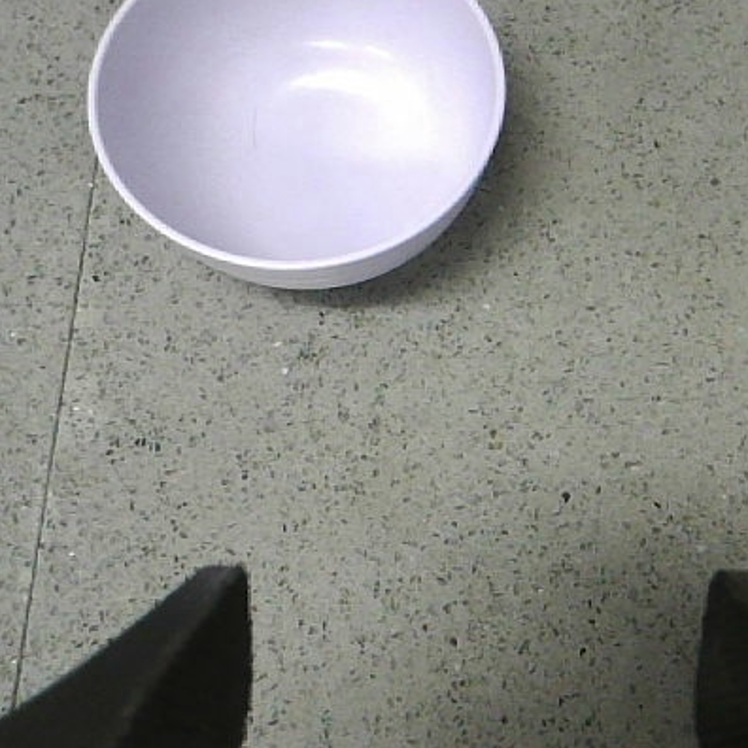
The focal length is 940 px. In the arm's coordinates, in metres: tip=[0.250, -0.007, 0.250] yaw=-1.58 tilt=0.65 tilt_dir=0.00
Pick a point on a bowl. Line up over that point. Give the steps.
Bowl: pixel (293, 123)
Spot straight below the gripper: (469, 659)
Gap right in the picture: about -0.070 m
Gap up in the picture: about 0.191 m
Picture right, in the arm's axes = (cos(yaw), sin(yaw)) = (cos(-1.58), sin(-1.58)) = (-0.009, -1.000)
Picture up, in the arm's axes = (-sin(yaw), cos(yaw)) = (1.000, -0.009)
Move = gap right * picture right + gap up * picture up = -0.070 * (-0.009, -1.000) + 0.191 * (1.000, -0.009) = (0.192, 0.068) m
New position = tip + move = (0.250, -0.007) + (0.192, 0.068) = (0.442, 0.061) m
Distance to move = sqrt(0.192^2 + 0.068^2) = 0.204 m
Lined up already (within 0.02 m)? 0.204 >= 0.02, so no
